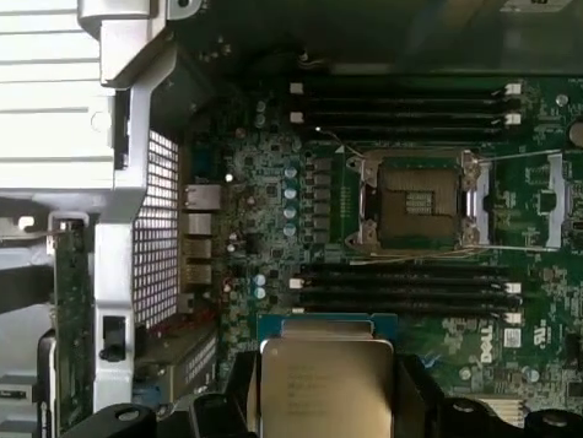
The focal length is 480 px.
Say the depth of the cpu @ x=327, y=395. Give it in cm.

13.6 cm

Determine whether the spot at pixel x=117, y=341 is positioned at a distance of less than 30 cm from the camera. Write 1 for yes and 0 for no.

1

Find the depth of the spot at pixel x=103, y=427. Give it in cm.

8.9 cm

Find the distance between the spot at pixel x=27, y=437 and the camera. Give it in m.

0.354 m

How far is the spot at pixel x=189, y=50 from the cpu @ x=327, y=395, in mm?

184 mm

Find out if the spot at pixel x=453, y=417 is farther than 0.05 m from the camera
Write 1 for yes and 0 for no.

1

